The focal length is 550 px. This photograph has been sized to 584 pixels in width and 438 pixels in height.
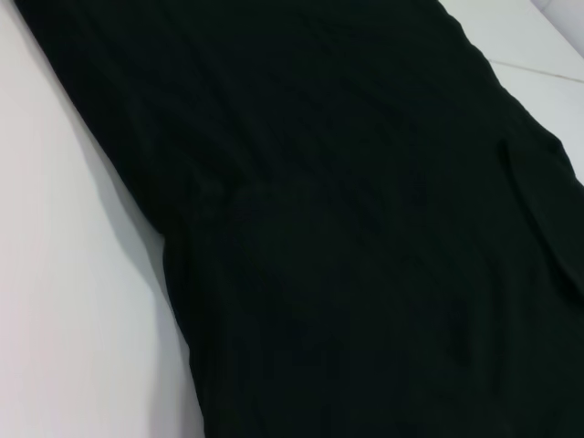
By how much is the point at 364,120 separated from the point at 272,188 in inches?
5.16

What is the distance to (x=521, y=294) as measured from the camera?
0.37 m

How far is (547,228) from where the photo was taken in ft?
1.46

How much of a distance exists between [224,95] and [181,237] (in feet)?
0.39

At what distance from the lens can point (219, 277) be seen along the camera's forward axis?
0.783 feet

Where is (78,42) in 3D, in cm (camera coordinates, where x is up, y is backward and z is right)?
(9.3, -28.9, -10.6)

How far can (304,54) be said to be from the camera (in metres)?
0.42

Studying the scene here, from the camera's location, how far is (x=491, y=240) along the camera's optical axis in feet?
1.28

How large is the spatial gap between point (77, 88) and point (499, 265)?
282mm

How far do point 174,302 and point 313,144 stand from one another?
0.15m

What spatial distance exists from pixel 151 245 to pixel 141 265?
0.040 feet

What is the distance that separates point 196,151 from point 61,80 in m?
0.07

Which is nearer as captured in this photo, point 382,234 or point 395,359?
point 395,359

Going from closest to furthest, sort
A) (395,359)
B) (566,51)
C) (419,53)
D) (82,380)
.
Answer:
(82,380) → (395,359) → (419,53) → (566,51)

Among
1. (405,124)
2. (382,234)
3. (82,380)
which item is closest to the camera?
(82,380)

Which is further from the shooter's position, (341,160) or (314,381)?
(341,160)

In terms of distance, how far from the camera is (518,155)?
495 millimetres

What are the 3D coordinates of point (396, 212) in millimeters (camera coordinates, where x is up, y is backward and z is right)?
(6, -351, 70)

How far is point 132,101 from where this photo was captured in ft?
0.92

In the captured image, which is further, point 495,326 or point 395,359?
point 495,326

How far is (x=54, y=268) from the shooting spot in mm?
216

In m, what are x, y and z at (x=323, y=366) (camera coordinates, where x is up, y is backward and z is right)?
(-0.063, -0.243, 0.016)

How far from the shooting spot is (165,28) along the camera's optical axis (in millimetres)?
339
